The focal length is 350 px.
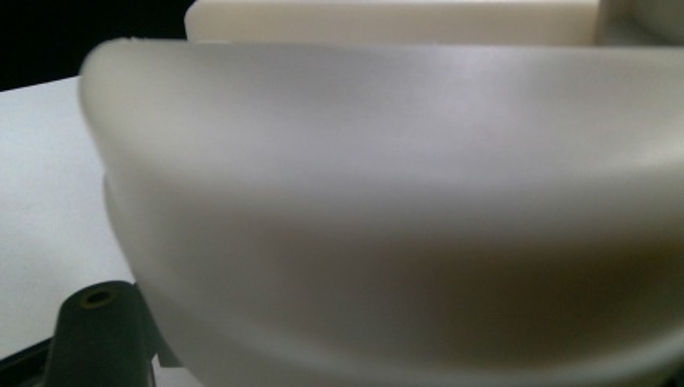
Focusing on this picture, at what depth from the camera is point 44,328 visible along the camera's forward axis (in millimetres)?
138

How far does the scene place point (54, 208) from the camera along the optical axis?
195 mm

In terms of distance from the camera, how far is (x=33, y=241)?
17.5 centimetres

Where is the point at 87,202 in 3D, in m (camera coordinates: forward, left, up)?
(0.199, 0.145, -0.005)

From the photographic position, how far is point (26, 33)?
49.6 centimetres

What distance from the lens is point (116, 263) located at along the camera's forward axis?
164mm

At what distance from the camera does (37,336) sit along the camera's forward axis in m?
0.136

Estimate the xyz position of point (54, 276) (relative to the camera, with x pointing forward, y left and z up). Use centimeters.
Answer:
(15.8, 13.0, -3.8)

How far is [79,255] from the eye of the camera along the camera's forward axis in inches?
6.60

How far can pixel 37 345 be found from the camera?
132 mm

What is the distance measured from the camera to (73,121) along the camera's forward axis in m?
0.279
